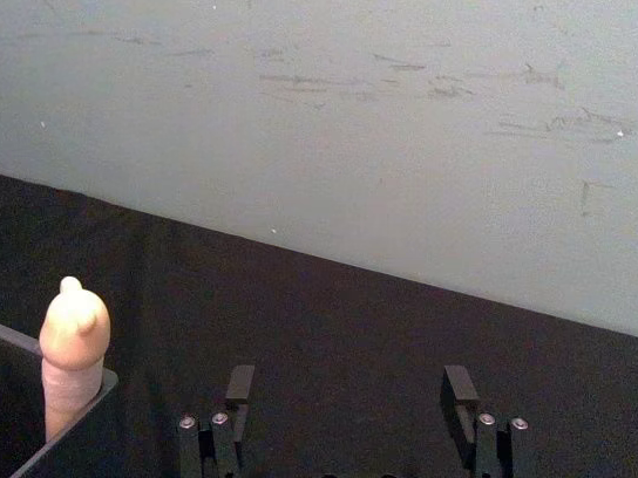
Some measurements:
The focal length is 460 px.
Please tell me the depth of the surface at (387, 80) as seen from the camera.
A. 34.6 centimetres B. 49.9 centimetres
A
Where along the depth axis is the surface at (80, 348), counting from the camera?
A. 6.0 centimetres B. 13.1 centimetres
B
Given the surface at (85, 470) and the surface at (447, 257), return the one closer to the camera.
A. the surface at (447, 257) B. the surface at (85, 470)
B
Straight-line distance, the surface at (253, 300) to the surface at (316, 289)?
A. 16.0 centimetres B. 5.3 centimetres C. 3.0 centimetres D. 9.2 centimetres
B
